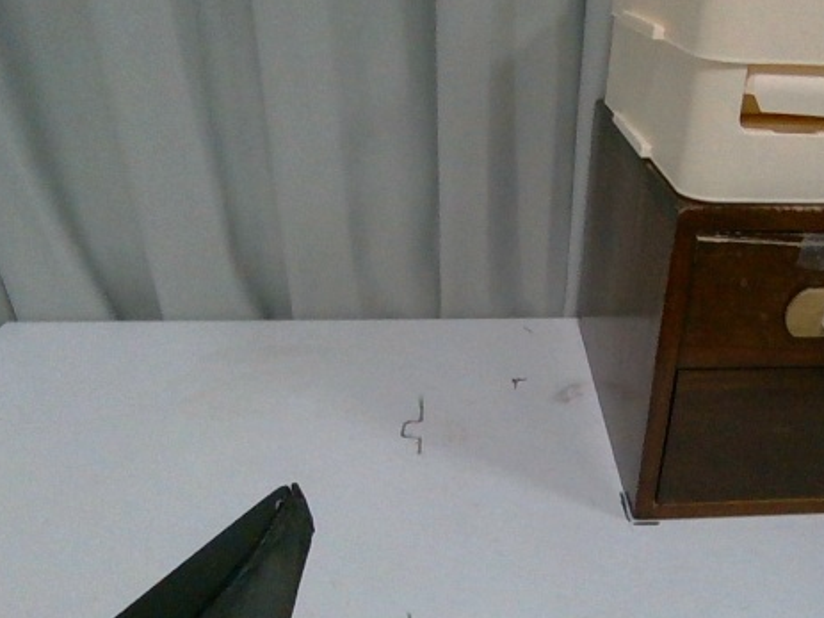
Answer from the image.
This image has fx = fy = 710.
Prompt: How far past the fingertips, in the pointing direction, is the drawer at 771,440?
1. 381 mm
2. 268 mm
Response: 2

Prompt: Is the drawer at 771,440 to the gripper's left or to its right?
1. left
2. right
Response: 2

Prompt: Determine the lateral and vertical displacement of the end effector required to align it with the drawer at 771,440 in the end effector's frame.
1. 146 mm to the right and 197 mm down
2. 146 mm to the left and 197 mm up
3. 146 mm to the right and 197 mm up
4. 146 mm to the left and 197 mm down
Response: 1

